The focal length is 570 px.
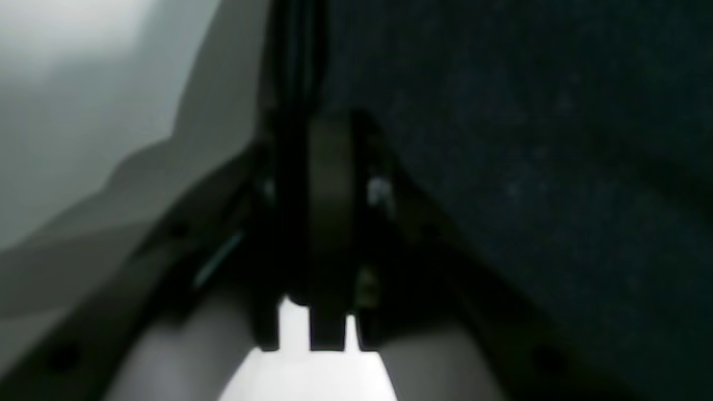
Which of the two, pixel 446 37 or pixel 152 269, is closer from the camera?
pixel 152 269

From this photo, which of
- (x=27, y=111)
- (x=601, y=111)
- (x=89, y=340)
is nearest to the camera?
(x=89, y=340)

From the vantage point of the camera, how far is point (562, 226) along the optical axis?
155mm

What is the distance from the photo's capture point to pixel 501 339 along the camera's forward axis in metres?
0.07

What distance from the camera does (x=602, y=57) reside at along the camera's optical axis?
0.495 ft

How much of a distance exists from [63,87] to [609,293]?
147 mm

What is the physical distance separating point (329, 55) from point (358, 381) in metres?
0.08

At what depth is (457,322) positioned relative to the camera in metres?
0.07

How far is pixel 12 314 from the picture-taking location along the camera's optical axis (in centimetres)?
11.0

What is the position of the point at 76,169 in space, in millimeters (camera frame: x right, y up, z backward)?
(-58, 6, -111)

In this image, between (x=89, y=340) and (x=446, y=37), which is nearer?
(x=89, y=340)

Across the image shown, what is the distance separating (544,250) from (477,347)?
0.314ft

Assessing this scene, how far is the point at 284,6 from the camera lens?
12.4cm

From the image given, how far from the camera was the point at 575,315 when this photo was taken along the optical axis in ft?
0.53

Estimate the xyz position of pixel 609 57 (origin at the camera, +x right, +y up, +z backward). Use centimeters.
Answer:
(6.6, 3.8, -15.1)

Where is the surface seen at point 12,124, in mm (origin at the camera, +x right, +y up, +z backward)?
(-68, 15, -106)

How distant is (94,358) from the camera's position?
6.1 centimetres

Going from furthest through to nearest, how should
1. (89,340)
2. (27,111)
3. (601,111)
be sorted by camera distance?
(601,111) > (27,111) > (89,340)

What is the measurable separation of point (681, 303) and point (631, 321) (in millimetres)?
17

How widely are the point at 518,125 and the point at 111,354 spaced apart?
0.11 meters

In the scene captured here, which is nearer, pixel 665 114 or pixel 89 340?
pixel 89 340

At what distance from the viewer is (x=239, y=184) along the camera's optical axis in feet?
0.30
